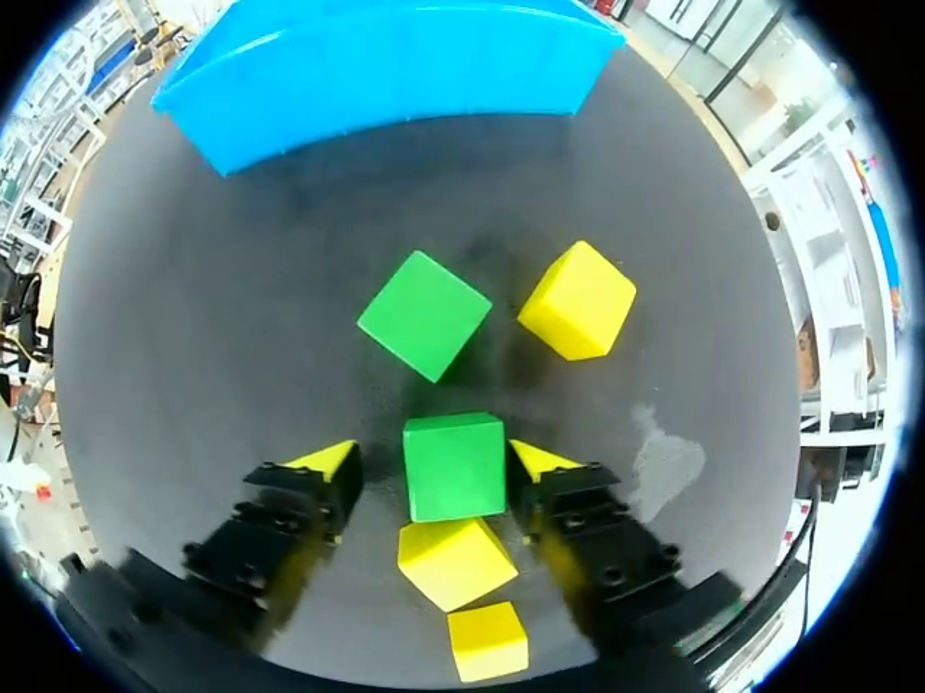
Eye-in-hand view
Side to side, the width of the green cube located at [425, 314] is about 1.1 in.
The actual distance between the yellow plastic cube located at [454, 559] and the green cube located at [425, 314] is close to 2.9 in.
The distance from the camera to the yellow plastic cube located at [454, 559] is 2.9 in.
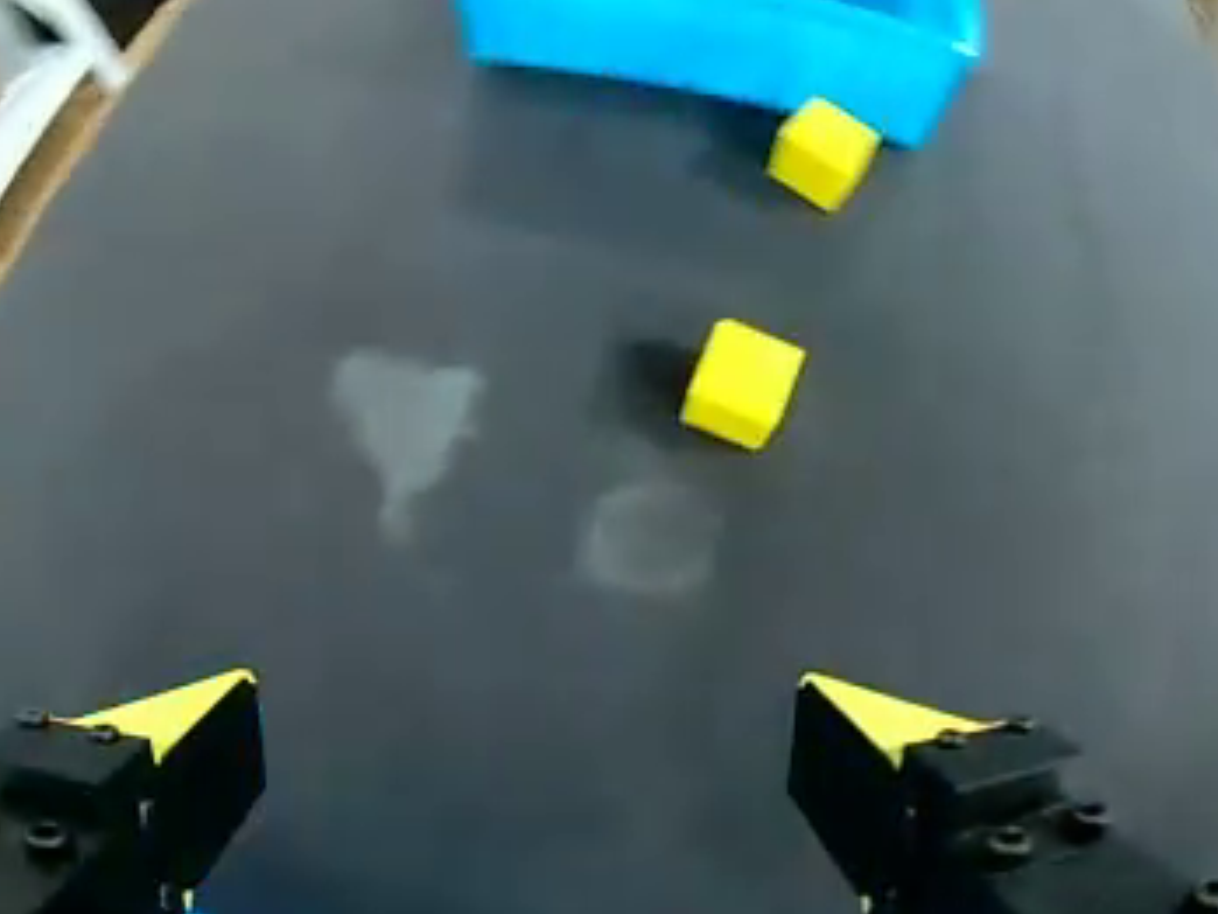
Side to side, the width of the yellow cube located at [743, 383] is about 1.2 in.
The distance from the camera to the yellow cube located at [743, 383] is 9.3 in.
